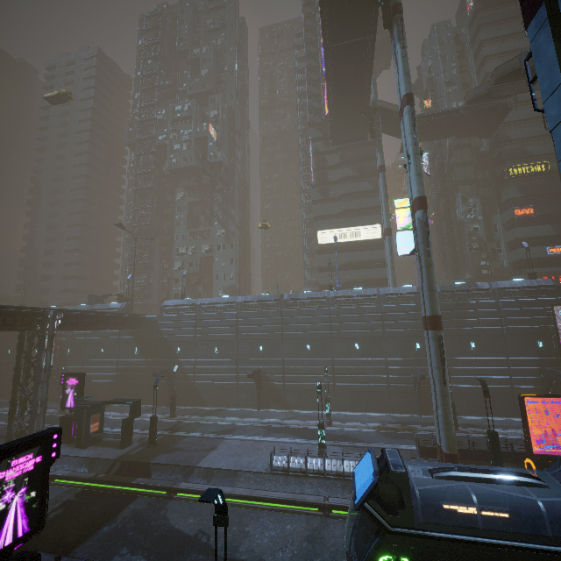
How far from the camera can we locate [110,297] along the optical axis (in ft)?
230

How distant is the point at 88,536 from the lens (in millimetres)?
15000

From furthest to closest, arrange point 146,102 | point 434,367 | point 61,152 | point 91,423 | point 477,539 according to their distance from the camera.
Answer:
1. point 61,152
2. point 146,102
3. point 91,423
4. point 434,367
5. point 477,539

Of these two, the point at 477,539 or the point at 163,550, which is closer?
the point at 477,539

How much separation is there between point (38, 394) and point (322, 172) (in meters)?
48.3

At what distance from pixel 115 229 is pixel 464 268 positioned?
7824 centimetres

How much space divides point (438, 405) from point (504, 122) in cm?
4568

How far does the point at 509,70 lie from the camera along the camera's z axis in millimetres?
28609

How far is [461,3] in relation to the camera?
50.5 metres

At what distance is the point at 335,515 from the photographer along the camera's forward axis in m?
15.9

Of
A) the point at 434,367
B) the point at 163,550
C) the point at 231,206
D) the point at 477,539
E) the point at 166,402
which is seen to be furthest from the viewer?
the point at 231,206

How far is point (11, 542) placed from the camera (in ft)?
29.7

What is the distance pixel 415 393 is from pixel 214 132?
184ft

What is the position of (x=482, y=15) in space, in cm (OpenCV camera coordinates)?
(3307, -4340, 4591)

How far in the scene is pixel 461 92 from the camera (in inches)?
1805

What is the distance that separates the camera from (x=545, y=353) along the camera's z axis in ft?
94.3

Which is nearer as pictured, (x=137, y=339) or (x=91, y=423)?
(x=91, y=423)

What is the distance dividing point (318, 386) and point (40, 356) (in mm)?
26035

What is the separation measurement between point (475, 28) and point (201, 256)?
61.1 m

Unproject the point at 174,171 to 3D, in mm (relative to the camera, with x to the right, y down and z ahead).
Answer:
(-21711, -22432, 57656)

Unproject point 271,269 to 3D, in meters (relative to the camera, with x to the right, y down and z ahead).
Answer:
(-2.56, -3.04, 77.94)

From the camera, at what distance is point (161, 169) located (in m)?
59.2

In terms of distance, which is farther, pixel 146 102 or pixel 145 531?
pixel 146 102
